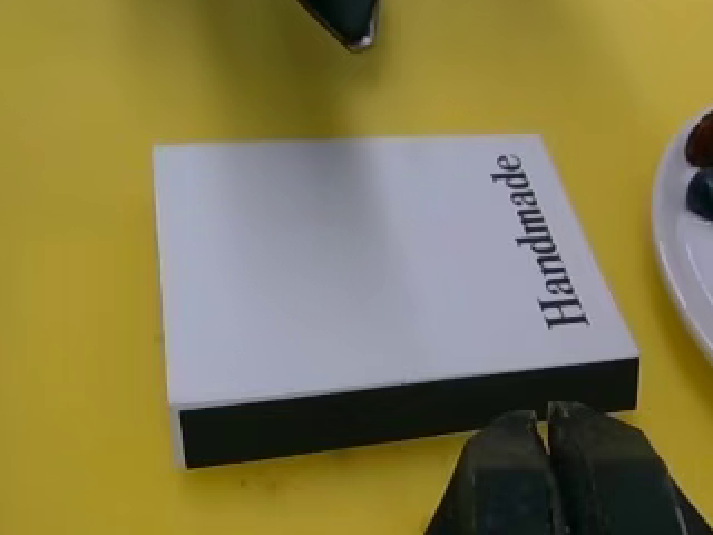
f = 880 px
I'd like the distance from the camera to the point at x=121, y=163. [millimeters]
200 mm

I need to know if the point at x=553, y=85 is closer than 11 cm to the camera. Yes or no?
no

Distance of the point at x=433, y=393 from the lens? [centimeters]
15.2 cm

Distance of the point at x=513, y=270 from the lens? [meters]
0.170 m

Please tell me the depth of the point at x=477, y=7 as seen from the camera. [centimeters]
24.7 cm

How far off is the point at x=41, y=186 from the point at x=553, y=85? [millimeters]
126 mm

